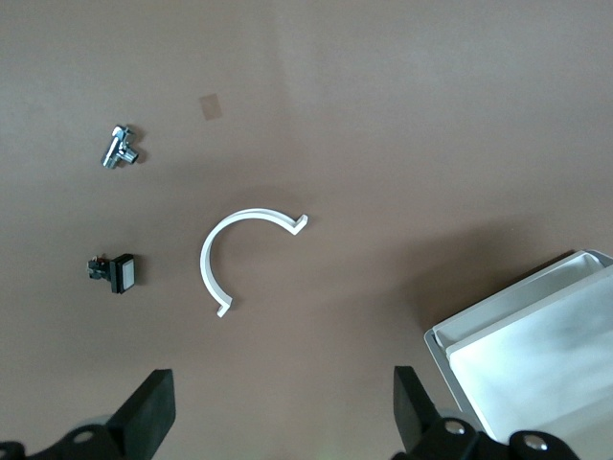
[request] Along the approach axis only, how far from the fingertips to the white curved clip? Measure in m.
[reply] Approximately 0.349 m.
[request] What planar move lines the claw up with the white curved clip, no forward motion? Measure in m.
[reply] 0.033 m left, 0.054 m up.
